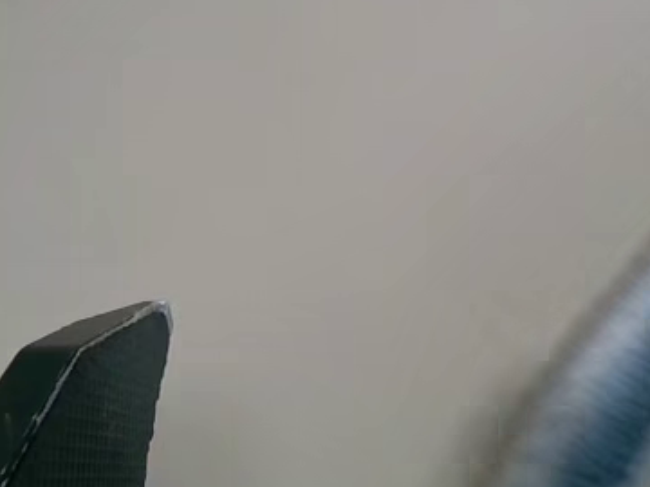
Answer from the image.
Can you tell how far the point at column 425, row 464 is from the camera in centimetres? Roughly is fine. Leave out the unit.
12
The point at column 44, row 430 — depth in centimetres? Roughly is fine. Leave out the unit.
7
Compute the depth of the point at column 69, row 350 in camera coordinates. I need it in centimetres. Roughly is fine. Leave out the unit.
8
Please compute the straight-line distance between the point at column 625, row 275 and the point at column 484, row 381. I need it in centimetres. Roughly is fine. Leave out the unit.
4
